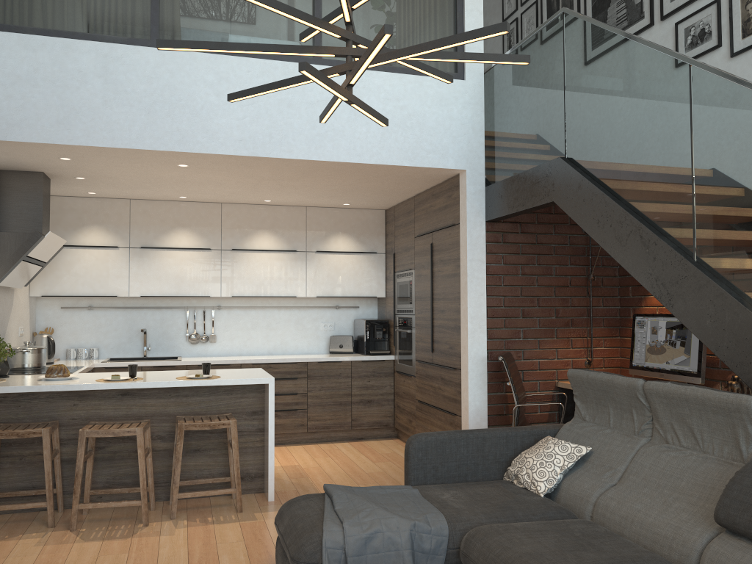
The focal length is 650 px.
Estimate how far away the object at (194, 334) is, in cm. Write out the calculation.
Edges: (204, 308), (204, 343)
Physical size: about 35.6 cm
Size in pixels = 343 - 308 = 35 px
Distance from the camera = focal length * physical size / size in pixels = 650 * 35.6 / 35 = 661.1 cm
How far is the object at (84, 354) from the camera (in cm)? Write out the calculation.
Edges: (66, 354), (98, 353)
Physical size: about 31.6 cm
Size in pixels = sqrt((98 - 66)^2 + (354 - 353)^2) = 32 px
Distance from the camera = focal length * physical size / size in pixels = 650 * 31.6 / 32 = 641.9 cm
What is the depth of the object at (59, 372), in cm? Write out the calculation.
Edges: (45, 373), (70, 373)
Physical size: about 17.5 cm
Size in pixels = 70 - 45 = 25 px
Distance from the camera = focal length * physical size / size in pixels = 650 * 17.5 / 25 = 455.0 cm
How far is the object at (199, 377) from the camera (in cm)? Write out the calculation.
Edges: (186, 376), (215, 376)
Physical size: about 20.4 cm
Size in pixels = 215 - 186 = 29 px
Distance from the camera = focal length * physical size / size in pixels = 650 * 20.4 / 29 = 457.2 cm
